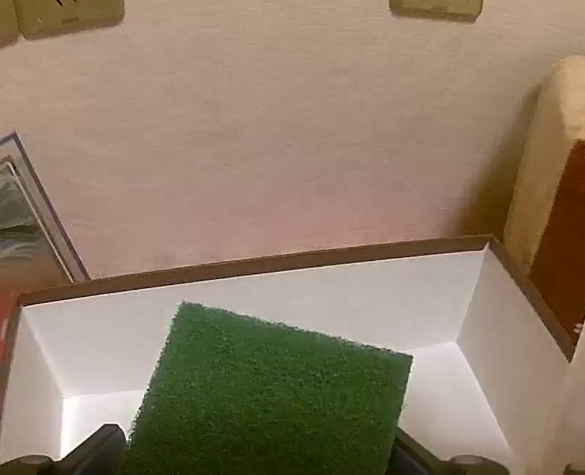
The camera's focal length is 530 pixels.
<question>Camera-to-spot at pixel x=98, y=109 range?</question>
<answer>41.5cm</answer>
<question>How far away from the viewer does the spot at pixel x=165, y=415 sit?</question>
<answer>11.8cm</answer>
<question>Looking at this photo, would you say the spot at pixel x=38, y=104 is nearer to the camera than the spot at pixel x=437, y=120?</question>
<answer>yes</answer>
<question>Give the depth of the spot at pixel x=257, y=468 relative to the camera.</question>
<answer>11.3cm</answer>
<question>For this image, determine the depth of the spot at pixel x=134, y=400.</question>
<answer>38.4cm</answer>
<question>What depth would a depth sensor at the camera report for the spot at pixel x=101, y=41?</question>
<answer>38.4cm</answer>
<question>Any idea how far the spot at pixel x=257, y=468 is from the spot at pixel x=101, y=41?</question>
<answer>37.1cm</answer>
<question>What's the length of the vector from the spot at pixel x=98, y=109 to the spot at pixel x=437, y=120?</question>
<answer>30.0cm</answer>
